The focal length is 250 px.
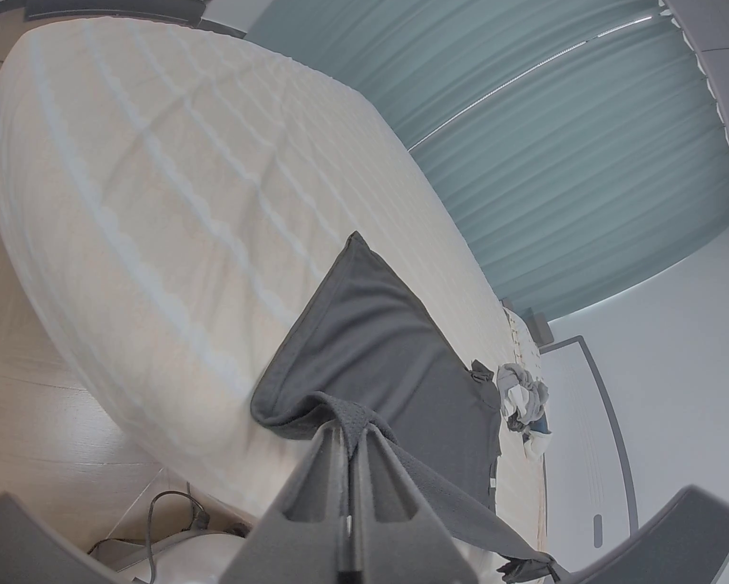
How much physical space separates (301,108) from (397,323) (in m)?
0.474

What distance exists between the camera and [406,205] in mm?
674

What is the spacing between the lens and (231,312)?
178 mm

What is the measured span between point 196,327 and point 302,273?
129mm

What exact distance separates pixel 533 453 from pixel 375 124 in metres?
1.478

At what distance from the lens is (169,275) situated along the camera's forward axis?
147 mm

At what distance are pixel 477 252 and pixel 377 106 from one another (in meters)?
1.212

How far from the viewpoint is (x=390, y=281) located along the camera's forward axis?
392 mm

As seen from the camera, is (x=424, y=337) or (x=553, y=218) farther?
(x=553, y=218)

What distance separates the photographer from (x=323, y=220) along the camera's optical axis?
0.332m

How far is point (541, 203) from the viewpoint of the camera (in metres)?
1.386

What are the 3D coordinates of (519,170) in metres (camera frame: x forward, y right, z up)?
(1.334, 0.985, 0.765)

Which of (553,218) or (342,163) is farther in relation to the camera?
(553,218)

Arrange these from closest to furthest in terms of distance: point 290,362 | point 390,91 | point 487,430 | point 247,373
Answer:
point 247,373 → point 290,362 → point 487,430 → point 390,91

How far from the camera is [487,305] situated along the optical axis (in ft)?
3.510

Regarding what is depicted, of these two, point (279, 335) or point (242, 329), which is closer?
point (242, 329)

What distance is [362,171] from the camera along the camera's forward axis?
20.71 inches

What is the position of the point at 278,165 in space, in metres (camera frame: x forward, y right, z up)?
(0.299, -0.113, 0.170)

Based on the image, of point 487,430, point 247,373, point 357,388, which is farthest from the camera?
point 487,430

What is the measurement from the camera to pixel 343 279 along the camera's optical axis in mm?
304

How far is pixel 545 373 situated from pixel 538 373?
16.84 inches

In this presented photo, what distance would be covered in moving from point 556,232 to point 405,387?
5.817ft

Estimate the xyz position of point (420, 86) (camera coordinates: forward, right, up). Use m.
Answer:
(1.255, 0.362, 1.267)
